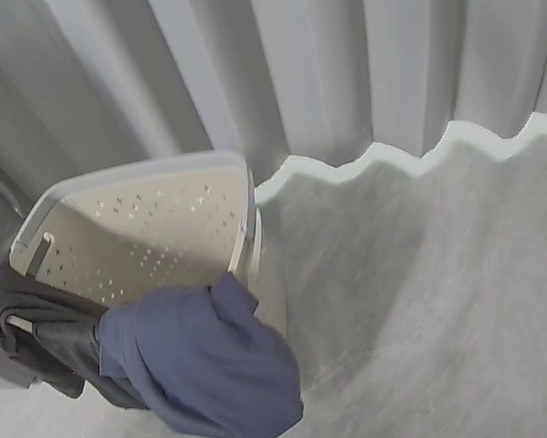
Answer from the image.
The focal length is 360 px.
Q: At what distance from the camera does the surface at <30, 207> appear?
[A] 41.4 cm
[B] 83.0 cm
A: B
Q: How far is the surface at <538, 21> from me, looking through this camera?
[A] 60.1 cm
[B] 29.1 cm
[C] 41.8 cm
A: A
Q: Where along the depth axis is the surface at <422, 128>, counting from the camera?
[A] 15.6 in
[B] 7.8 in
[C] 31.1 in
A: C
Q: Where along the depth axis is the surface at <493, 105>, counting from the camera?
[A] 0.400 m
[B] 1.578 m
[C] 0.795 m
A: C
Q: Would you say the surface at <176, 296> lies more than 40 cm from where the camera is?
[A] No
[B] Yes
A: A
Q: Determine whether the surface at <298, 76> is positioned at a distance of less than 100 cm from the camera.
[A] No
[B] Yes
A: B
